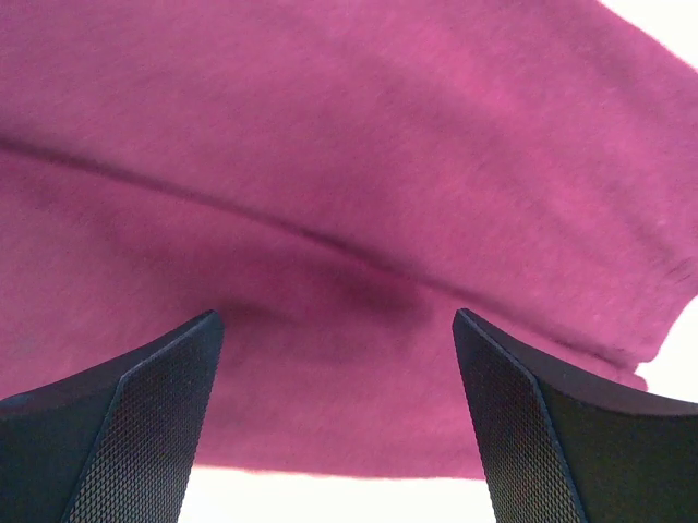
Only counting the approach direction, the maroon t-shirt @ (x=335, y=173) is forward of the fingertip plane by 3.8 centimetres.
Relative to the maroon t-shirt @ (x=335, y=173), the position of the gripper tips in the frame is lower.
